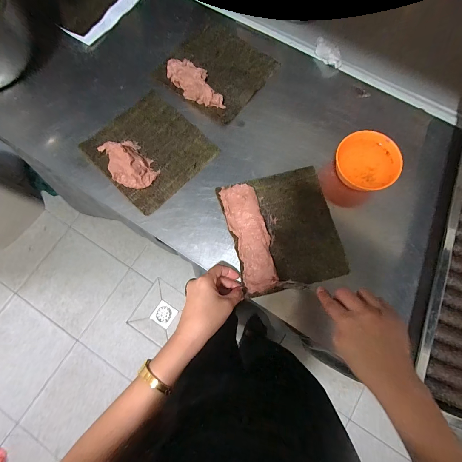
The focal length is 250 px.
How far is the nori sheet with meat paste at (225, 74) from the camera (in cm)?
51.2
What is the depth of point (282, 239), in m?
0.43
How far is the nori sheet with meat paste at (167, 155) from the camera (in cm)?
47.1
